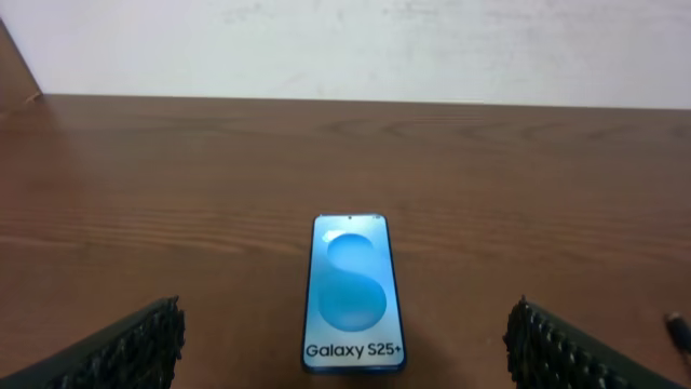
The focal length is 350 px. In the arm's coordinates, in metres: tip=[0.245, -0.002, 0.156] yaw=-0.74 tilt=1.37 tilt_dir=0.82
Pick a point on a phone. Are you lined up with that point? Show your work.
Phone: at (353, 341)
Where the gripper would land if it went straight down: below the image
Gap right in the image: about 0.007 m
Gap up in the image: about 0.081 m
Image right, in the arm's axes = (cos(yaw), sin(yaw)) = (cos(-0.74), sin(-0.74)) = (0.738, -0.674)
Image up, in the arm's axes = (-sin(yaw), cos(yaw)) = (0.674, 0.738)
Move = gap right * image right + gap up * image up = 0.007 * (0.738, -0.674) + 0.081 * (0.674, 0.738) = (0.060, 0.055) m
Target = tip + move = (0.245, -0.002) + (0.060, 0.055) = (0.305, 0.053) m
Length of the move = sqrt(0.060^2 + 0.055^2) = 0.081 m
Lined up (within 0.02 m)? 0.081 >= 0.02, so no
